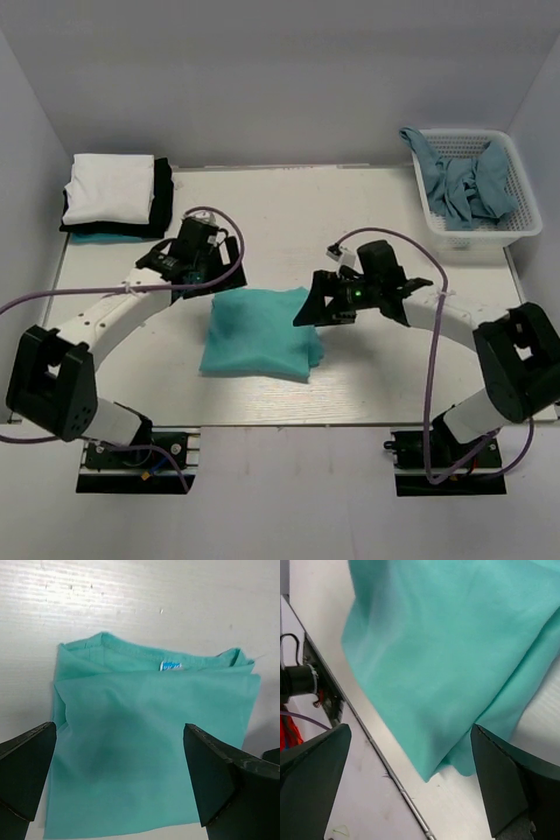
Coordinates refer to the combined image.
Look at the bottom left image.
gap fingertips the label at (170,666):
0.129 meters
